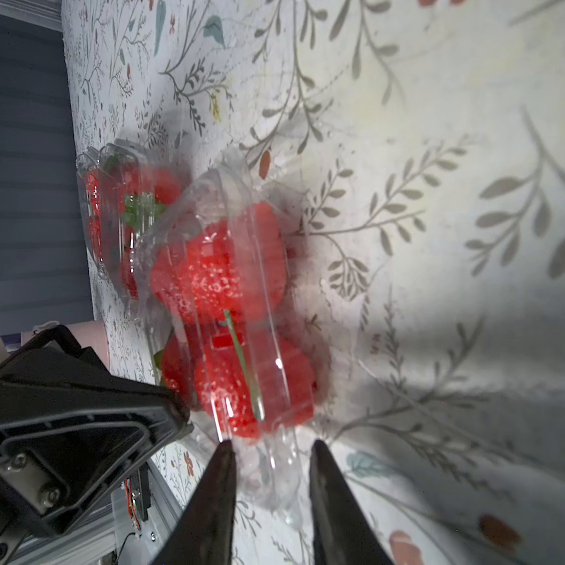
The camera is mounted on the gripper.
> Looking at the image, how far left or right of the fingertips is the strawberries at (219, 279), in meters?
0.019 m left, approximately.
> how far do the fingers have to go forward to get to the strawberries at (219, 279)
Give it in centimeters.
The strawberries at (219, 279) is 3.1 cm ahead.
